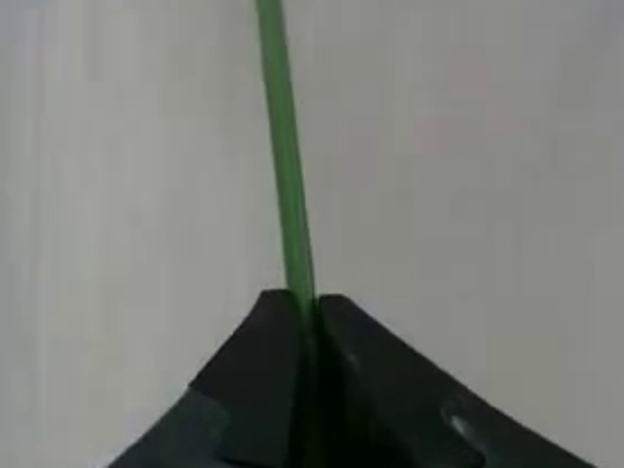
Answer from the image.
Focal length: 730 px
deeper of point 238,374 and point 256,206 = point 256,206
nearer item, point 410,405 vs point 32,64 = point 410,405
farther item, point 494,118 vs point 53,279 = point 494,118
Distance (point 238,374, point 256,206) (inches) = 4.1
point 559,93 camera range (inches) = 8.0
